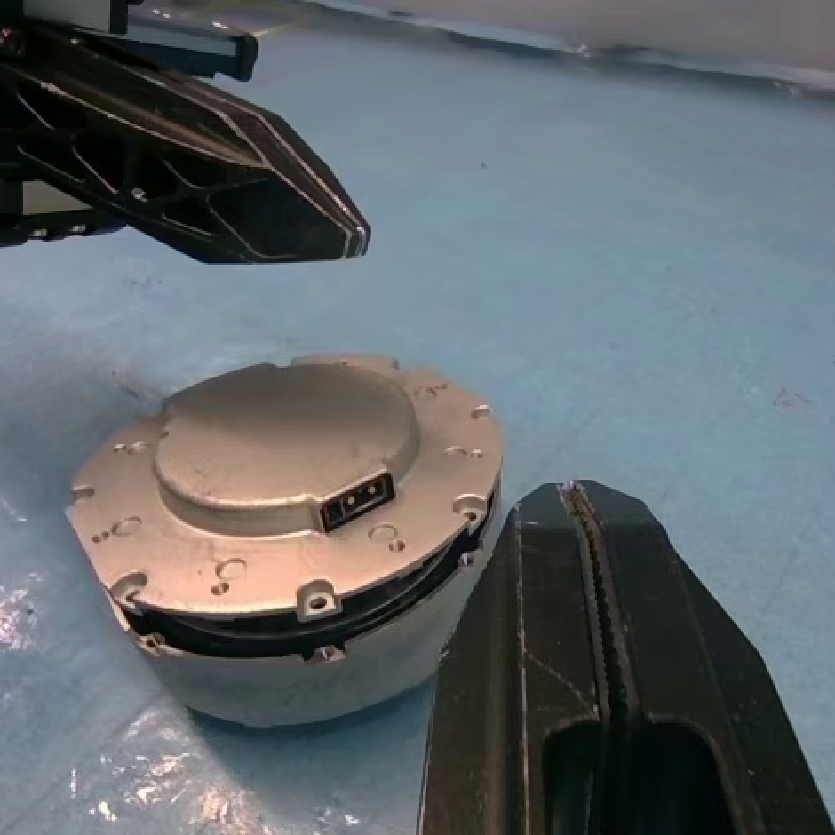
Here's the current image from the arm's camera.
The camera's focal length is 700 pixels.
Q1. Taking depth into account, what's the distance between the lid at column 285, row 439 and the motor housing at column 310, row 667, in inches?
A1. 1.8 in

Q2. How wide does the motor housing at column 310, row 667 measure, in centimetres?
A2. Maybe 8.0 cm.

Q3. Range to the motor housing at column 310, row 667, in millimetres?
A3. The motor housing at column 310, row 667 sits about 124 mm away.

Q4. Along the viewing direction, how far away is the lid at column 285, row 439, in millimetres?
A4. It's about 144 mm away.

